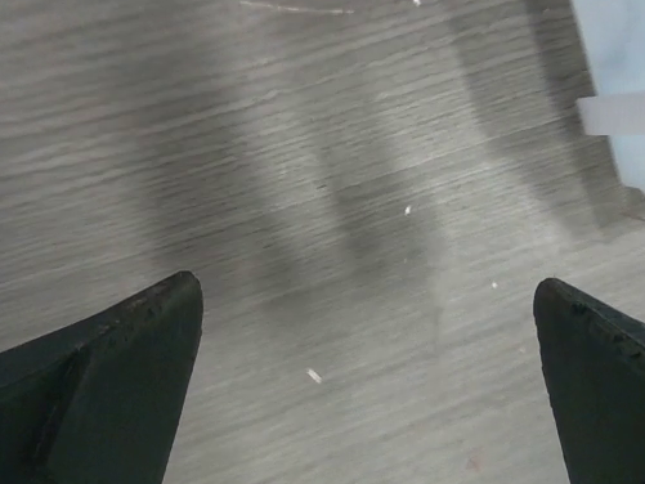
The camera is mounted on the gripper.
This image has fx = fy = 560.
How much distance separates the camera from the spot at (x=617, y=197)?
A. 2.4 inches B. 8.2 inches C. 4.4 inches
B
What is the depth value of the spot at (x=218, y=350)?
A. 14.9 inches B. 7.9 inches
B
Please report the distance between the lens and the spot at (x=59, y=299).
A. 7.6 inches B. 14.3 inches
A
